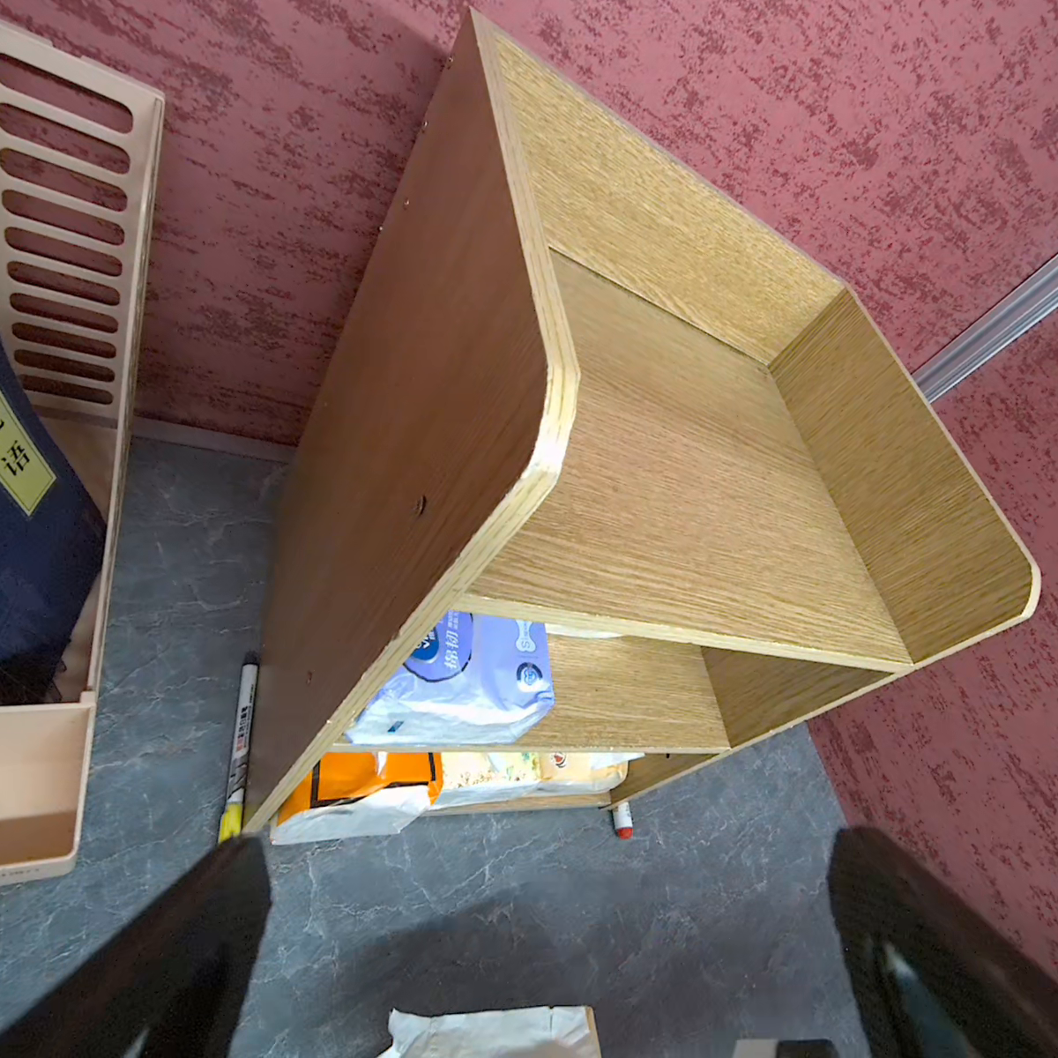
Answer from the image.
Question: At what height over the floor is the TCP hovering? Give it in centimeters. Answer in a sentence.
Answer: The fingertips are 39.1 centimetres off the floor.

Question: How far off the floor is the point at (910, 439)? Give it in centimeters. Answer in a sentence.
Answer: The point at (910, 439) is 38.0 centimetres above the floor.

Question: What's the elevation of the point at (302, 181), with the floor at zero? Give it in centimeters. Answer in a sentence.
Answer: Relative to the floor, the height of the point at (302, 181) is 24.1 centimetres.

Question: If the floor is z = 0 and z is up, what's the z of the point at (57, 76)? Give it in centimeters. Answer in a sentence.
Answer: Measured up from the floor, the point at (57, 76) is at 26.6 centimetres.

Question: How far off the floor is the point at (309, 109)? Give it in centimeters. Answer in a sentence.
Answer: Measured up from the floor, the point at (309, 109) is at 28.7 centimetres.

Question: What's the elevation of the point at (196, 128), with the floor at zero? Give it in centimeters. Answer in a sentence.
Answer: The point at (196, 128) is 24.6 centimetres above the floor.

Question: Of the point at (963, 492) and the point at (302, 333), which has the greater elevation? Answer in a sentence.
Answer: Of the point at (963, 492) and the point at (302, 333), the point at (963, 492) is higher.

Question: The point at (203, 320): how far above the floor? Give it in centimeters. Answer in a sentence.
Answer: Relative to the floor, the height of the point at (203, 320) is 10.2 centimetres.

